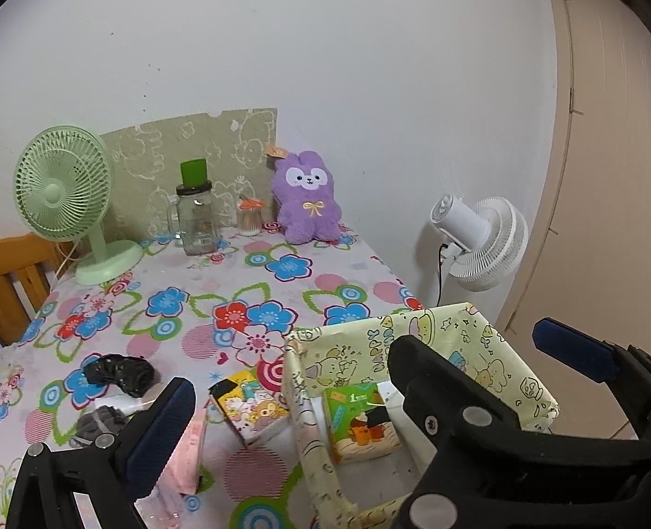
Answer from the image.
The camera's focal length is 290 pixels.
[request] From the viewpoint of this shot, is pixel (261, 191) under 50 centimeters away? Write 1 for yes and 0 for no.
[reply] 0
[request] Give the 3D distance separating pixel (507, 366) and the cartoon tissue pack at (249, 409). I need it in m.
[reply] The distance is about 0.241 meters.
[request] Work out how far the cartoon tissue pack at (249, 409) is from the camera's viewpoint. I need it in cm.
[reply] The depth is 23.2 centimeters.
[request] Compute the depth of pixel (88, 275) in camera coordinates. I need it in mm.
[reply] It's roughly 431 millimeters from the lens.
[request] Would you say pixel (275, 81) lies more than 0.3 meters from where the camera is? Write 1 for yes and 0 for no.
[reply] 1
